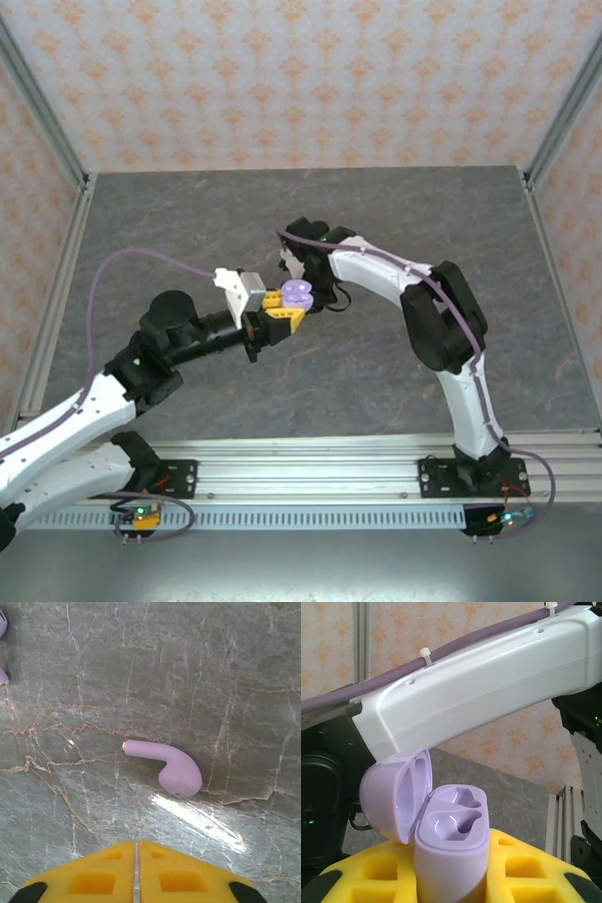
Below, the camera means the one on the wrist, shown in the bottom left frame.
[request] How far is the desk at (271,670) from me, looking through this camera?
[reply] 8.7 cm
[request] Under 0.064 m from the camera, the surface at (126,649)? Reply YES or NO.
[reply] NO
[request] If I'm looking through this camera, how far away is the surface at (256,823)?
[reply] 10.4 cm
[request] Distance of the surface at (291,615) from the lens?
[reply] 8.1 cm
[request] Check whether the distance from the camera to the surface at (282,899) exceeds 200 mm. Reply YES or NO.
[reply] NO
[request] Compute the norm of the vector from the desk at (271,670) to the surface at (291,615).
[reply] 1.6 cm
